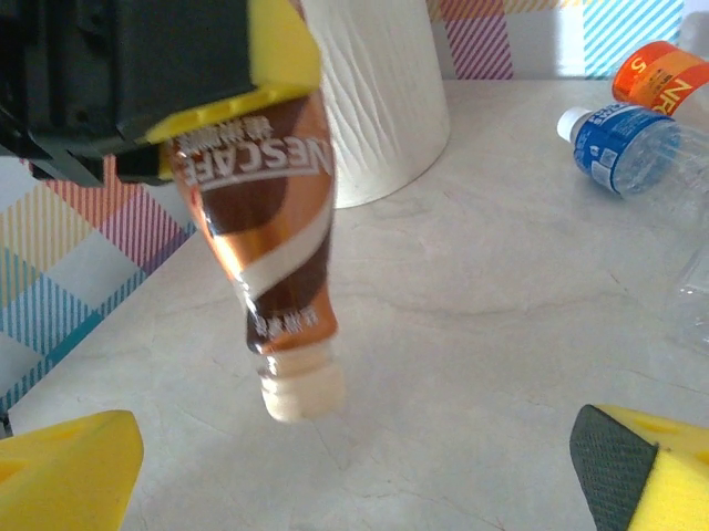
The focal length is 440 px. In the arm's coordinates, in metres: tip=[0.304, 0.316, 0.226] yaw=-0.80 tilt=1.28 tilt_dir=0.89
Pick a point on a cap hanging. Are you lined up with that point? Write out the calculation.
Cap hanging: pixel (298, 389)
Going straight down, the gripper lands: below the image
Offset right in the image ≈ -0.040 m
Offset up in the image ≈ 0.042 m
Image right, in the arm's axes = (cos(yaw), sin(yaw)) = (cos(-0.80), sin(-0.80)) = (0.697, -0.717)
Image up, in the arm's axes = (-sin(yaw), cos(yaw)) = (0.717, 0.697)
Move = offset right × image right + offset up × image up = -0.040 × (0.697, -0.717) + 0.042 × (0.717, 0.697) = (0.002, 0.058) m
Target = tip + move = (0.304, 0.316) + (0.002, 0.058) = (0.306, 0.374) m
Length of the move = √(0.002² + 0.058²) = 0.058 m
Lined up (within 0.02 m)? 0.058 ≥ 0.02, so no
